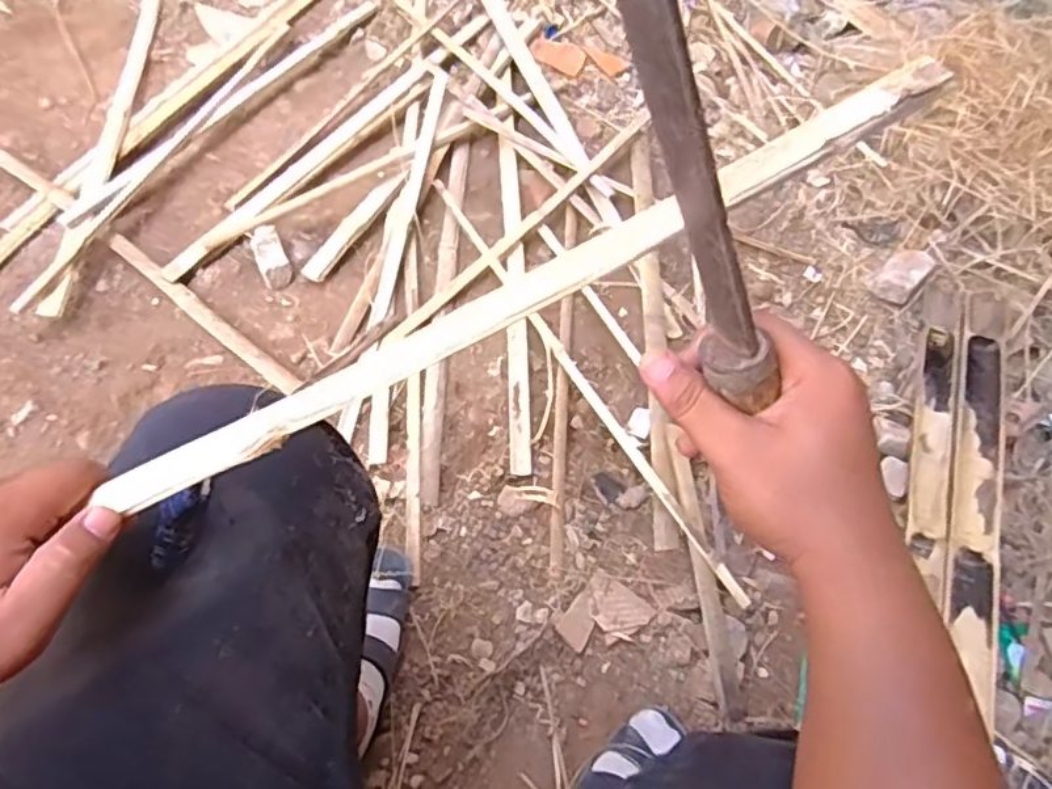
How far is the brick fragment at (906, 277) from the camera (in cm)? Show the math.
Edges: (925, 251), (881, 300)
Physical span ≈ 10.2 cm
Apparent span = sqrt((925 - 881)^2 + (300 - 251)^2) = 66 px
Focal length ≈ 730 px
Distance = focal length * physical span / apparent span = 730 * 10.2 / 66 = 112.8 cm
